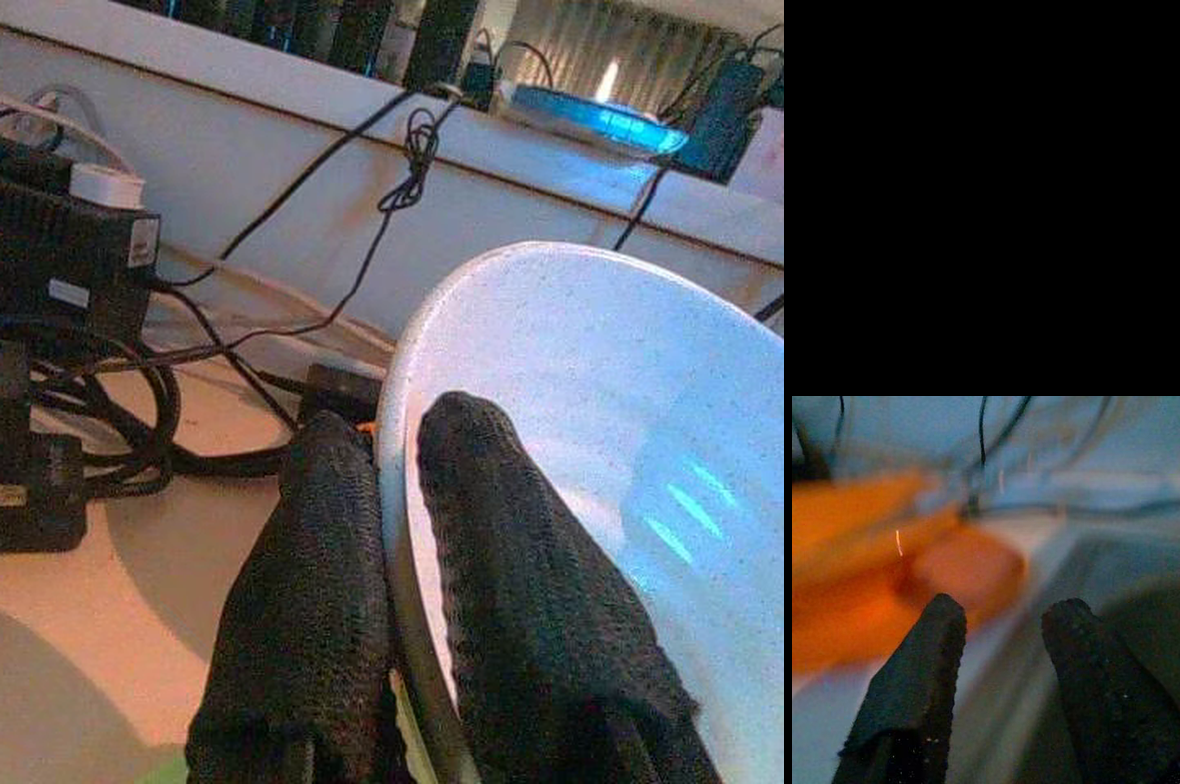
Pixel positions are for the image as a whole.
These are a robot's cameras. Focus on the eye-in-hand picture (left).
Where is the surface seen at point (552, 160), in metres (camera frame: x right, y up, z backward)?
(0.107, 0.155, -0.451)

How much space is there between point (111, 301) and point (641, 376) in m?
0.361

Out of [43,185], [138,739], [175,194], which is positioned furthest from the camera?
[175,194]

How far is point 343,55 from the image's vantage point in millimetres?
497

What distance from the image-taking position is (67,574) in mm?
260

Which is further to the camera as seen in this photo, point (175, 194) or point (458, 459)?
point (175, 194)

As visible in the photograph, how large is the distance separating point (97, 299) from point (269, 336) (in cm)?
13.8

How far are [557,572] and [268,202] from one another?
0.465m

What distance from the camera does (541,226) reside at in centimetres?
47.3

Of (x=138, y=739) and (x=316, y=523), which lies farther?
(x=138, y=739)

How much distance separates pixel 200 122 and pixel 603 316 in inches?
16.19

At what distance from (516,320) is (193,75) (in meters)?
0.407

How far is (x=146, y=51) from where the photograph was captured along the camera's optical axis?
45.7 cm

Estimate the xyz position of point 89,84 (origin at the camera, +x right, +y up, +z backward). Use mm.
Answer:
(-229, 233, -482)

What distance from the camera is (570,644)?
0.193ft

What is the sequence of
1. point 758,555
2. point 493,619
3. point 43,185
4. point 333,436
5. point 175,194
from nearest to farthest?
point 493,619 → point 333,436 → point 758,555 → point 43,185 → point 175,194

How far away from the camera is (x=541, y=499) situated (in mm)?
72

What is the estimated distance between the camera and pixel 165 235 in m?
0.500

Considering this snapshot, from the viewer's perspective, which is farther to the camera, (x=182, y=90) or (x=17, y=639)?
(x=182, y=90)

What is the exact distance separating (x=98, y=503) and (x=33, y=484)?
0.052 m

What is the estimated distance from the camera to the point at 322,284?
0.500m

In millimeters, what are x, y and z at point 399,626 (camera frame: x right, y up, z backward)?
(1, -26, -74)

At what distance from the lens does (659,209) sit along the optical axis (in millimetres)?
454
